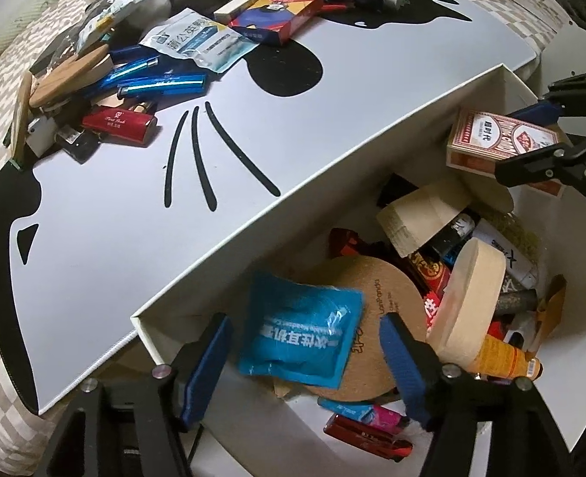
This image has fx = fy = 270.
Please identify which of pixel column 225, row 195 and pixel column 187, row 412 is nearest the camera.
Looks like pixel column 187, row 412.
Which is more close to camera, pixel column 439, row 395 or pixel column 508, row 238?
Pixel column 439, row 395.
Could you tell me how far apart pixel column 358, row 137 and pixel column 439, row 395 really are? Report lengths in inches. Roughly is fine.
Close to 6 in.
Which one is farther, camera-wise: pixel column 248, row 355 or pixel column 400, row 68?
It's pixel column 400, row 68.
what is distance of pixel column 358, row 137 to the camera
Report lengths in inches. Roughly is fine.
It's about 6 in away.
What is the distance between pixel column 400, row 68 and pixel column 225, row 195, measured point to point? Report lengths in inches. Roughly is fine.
They're about 7 in apart.
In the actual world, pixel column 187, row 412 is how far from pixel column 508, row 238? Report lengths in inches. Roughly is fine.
roughly 10 in
